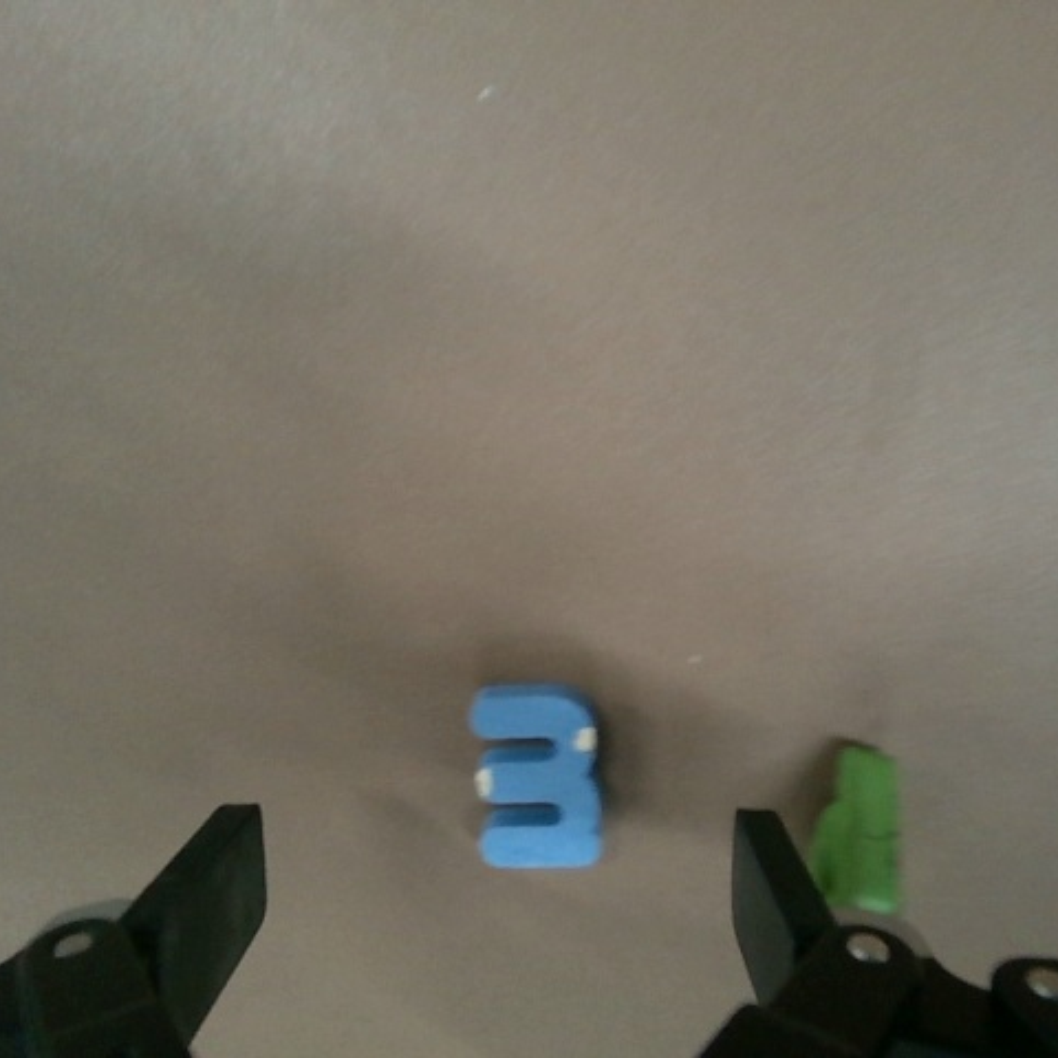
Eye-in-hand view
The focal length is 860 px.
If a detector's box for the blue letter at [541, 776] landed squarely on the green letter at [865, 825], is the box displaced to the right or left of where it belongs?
right
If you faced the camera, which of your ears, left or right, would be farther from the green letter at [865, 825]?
right
